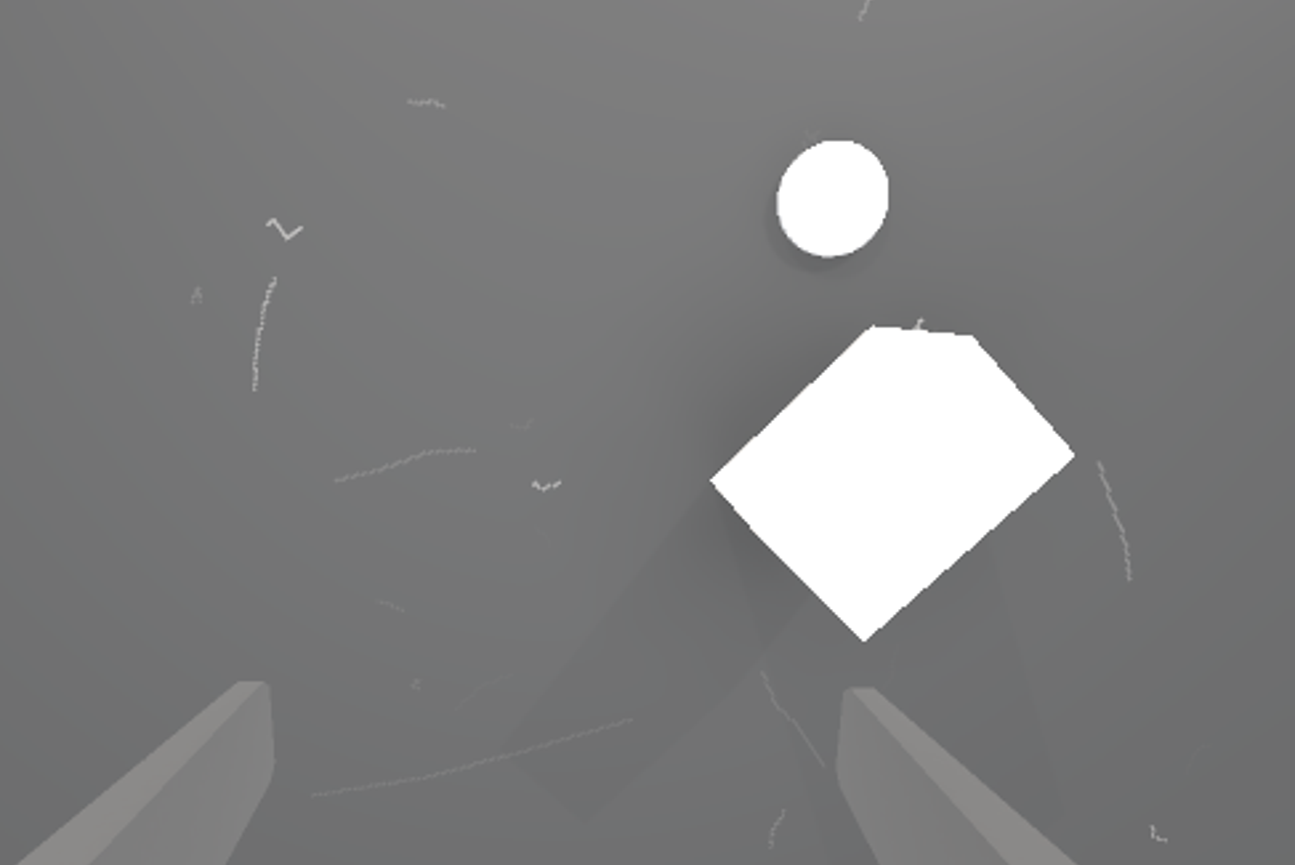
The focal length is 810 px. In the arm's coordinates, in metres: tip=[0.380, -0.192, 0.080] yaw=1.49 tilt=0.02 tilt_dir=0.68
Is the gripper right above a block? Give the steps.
Block: pixel (892, 469)
Spot straight below the gripper: (553, 548)
Gap right in the picture ≈ 0.049 m
Gap up in the picture ≈ 0.024 m
Picture right, in the arm's axes = (cos(yaw), sin(yaw)) = (cos(1.49), sin(1.49)) = (0.081, 0.997)
Picture up, in the arm's axes = (-sin(yaw), cos(yaw)) = (-0.997, 0.081)
Move = gap right × picture right + gap up × picture up = 0.049 × (0.081, 0.997) + 0.024 × (-0.997, 0.081) = (-0.020, 0.051) m
Target = tip + move = (0.380, -0.192) + (-0.020, 0.051) = (0.360, -0.141) m
Length of the move = √((-0.020)² + 0.051²) = 0.055 m
Lined up (within 0.02 m)? 0.055 ≥ 0.02, so no
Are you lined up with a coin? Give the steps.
Coin: pixel (833, 198)
Spot straight below the gripper: (553, 548)
Gap right in the picture ≈ 0.049 m
Gap up in the picture ≈ 0.066 m
Picture right, in the arm's axes = (cos(yaw), sin(yaw)) = (cos(1.49), sin(1.49)) = (0.081, 0.997)
Picture up, in the arm's axes = (-sin(yaw), cos(yaw)) = (-0.997, 0.081)
Move = gap right × picture right + gap up × picture up = 0.049 × (0.081, 0.997) + 0.066 × (-0.997, 0.081) = (-0.062, 0.054) m
Target = tip + move = (0.380, -0.192) + (-0.062, 0.054) = (0.318, -0.138) m
Length of the move = √((-0.062)² + 0.054²) = 0.082 m
Lined up (within 0.02 m)? 0.082 ≥ 0.02, so no
